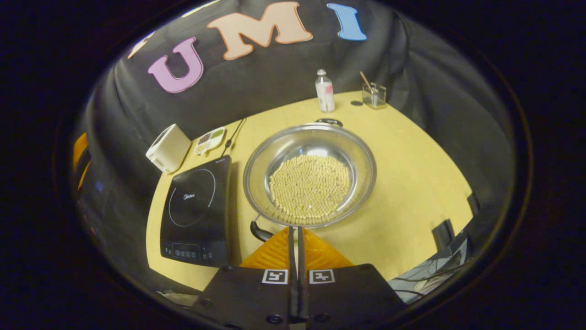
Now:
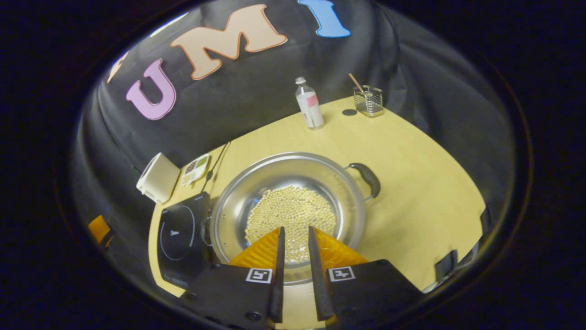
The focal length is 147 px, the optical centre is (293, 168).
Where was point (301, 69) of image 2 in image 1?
[321, 63]
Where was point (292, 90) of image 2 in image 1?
[312, 79]
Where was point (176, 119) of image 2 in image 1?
[197, 94]
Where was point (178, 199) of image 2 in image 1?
[191, 166]
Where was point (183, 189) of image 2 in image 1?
[196, 158]
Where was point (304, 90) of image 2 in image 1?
[323, 80]
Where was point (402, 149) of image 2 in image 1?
[398, 135]
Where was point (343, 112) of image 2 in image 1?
[351, 102]
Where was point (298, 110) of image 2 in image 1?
[315, 96]
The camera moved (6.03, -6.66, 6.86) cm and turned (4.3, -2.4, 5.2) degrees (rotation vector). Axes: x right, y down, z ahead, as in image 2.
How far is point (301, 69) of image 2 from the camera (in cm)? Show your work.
In image 1: (321, 63)
Lens distortion: too large to triangulate
Depth by eye ≈ 41.9 cm
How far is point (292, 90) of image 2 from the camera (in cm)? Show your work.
In image 1: (312, 79)
Lens distortion: too large to triangulate
Depth by eye ≈ 48.8 cm
